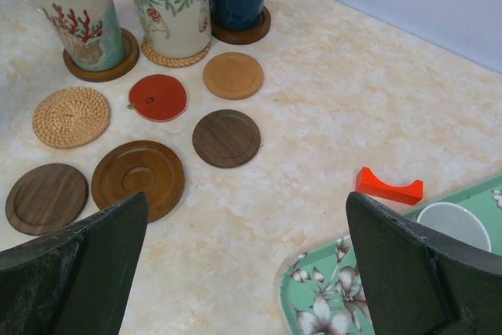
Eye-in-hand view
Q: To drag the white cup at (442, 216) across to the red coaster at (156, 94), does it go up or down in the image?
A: Up
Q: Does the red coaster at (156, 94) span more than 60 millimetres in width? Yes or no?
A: Yes
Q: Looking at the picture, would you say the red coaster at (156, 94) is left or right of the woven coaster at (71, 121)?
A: Right
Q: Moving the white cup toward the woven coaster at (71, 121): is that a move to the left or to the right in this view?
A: Left
